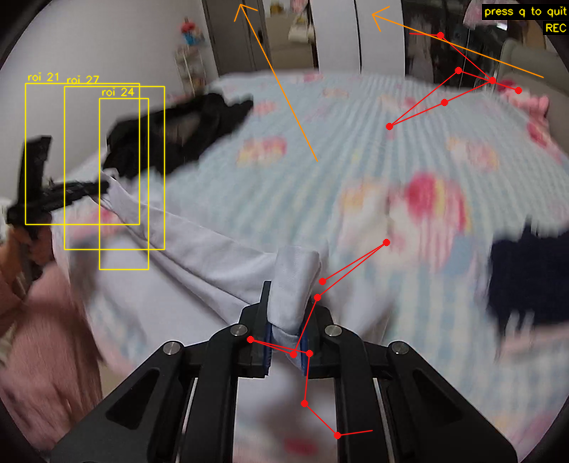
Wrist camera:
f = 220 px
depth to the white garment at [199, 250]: 17.5 cm
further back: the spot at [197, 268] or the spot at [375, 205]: The spot at [375, 205]
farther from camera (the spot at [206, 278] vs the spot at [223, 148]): The spot at [223, 148]
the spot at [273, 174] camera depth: 35.9 cm
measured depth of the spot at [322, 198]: 30.7 cm
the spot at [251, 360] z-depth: 6.5 cm
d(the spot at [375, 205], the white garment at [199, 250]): 21.9 cm
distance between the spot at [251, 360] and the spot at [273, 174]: 32.6 cm
